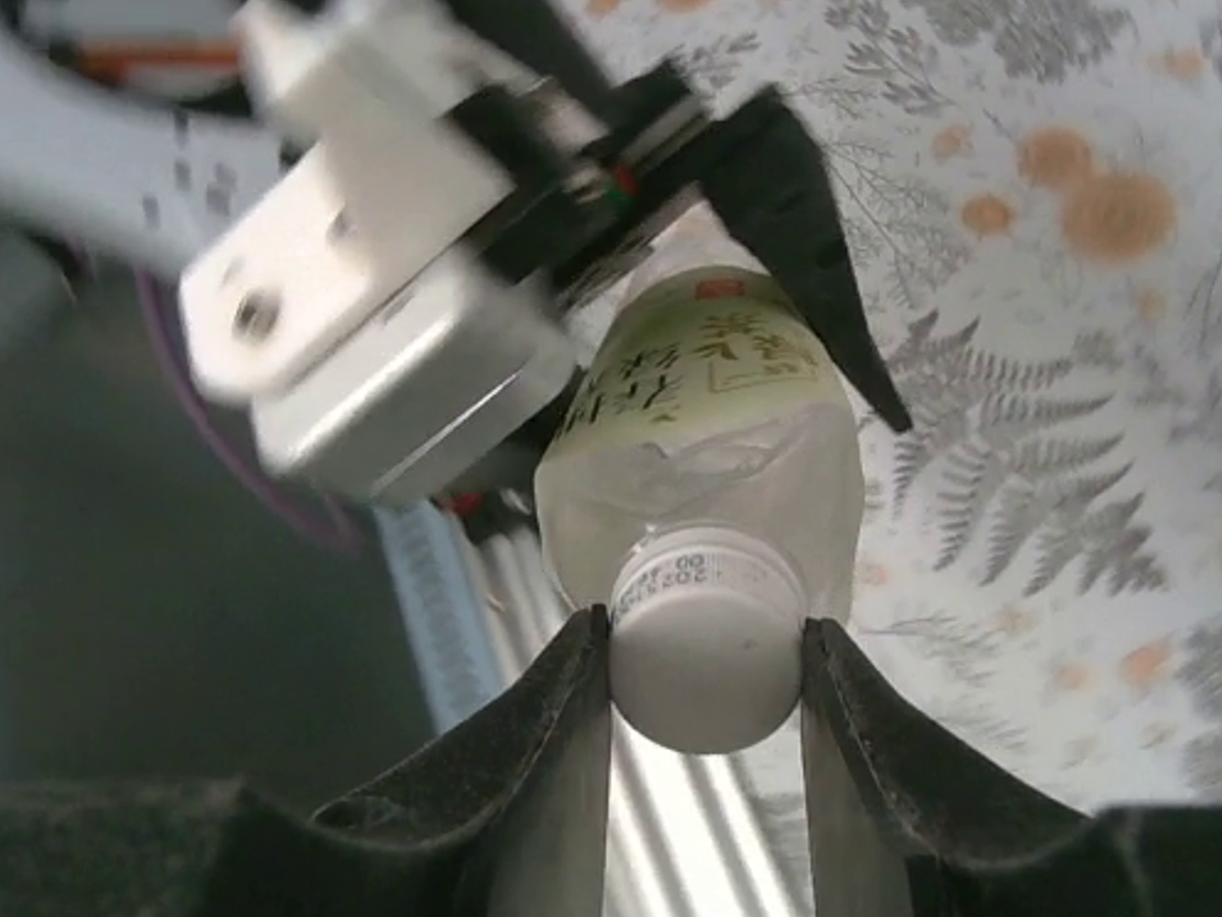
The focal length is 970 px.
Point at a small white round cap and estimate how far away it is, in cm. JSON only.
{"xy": [703, 686], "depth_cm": 14.4}
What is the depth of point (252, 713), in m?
0.519
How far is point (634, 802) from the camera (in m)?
0.432
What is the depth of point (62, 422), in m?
0.639
